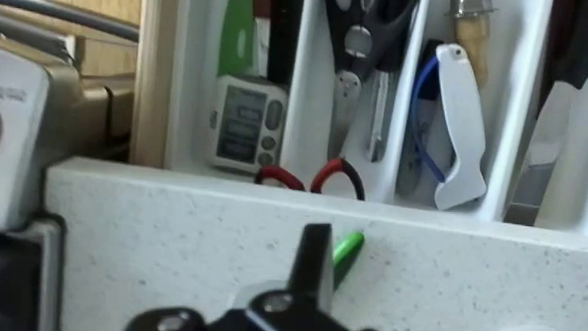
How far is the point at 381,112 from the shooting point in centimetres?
51.1

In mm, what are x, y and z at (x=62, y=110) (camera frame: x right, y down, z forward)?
(-148, -35, 407)

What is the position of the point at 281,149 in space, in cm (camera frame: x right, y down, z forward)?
(-1.0, -1.3, 51.0)

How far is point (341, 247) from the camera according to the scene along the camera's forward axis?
38.0 centimetres

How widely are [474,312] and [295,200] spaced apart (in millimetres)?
145

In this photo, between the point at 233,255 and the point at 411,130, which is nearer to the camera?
the point at 233,255

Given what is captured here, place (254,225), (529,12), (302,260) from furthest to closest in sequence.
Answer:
(529,12) > (254,225) > (302,260)

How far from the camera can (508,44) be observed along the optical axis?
494mm

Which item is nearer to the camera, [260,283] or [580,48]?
[260,283]

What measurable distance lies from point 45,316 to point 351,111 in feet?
0.915

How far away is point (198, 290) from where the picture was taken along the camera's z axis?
40.3 centimetres

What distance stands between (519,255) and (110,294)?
27.6cm

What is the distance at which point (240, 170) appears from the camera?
51.9cm

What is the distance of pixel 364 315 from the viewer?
394mm

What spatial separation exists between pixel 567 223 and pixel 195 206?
347 mm

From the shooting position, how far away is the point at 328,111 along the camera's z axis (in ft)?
1.717

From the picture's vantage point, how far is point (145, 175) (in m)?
0.408

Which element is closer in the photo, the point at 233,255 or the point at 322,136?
the point at 233,255

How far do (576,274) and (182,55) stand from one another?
0.341m

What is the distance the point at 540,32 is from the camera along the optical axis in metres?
0.472

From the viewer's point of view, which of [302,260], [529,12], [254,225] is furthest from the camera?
[529,12]

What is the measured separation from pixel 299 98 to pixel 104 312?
0.226m

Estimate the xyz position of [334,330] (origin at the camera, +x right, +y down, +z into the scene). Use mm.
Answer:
(7, 29, 102)
